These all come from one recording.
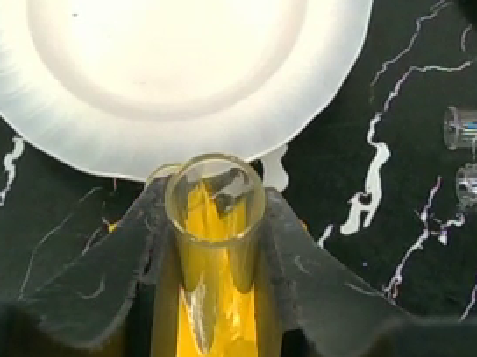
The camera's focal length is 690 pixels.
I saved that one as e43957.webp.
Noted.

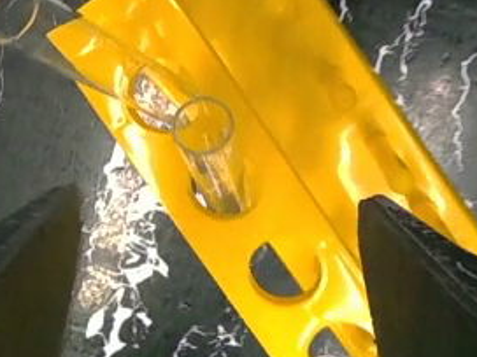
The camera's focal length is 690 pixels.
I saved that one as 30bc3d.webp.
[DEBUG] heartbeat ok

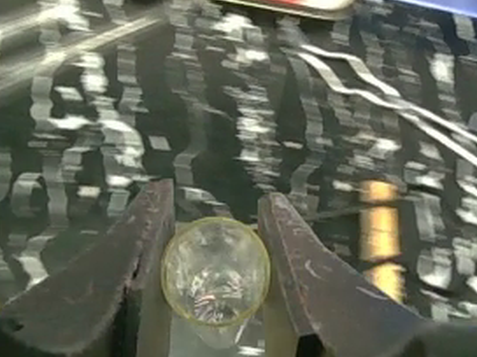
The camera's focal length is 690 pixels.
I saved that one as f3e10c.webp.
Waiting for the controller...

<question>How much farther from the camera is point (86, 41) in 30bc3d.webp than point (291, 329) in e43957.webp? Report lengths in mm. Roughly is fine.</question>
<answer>113 millimetres</answer>
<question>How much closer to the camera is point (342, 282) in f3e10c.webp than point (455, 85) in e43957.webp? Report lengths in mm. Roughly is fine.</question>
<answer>270 millimetres</answer>
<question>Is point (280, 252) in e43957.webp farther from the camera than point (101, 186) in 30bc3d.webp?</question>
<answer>no</answer>
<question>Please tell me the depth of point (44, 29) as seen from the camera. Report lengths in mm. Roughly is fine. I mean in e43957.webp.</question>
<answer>348 millimetres</answer>
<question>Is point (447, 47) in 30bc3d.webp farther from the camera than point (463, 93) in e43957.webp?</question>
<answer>no</answer>
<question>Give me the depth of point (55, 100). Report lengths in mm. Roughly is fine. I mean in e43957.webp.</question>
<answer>324 millimetres</answer>
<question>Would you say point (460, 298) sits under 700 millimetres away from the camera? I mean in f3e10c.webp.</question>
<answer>yes</answer>
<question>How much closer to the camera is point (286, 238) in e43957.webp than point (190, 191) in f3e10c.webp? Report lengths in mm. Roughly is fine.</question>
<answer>356 millimetres</answer>
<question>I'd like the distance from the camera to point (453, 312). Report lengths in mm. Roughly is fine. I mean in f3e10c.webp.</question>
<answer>526 millimetres</answer>
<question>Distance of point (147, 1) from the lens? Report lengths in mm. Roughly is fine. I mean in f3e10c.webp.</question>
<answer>490 millimetres</answer>
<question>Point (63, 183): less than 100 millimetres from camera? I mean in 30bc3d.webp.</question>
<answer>no</answer>
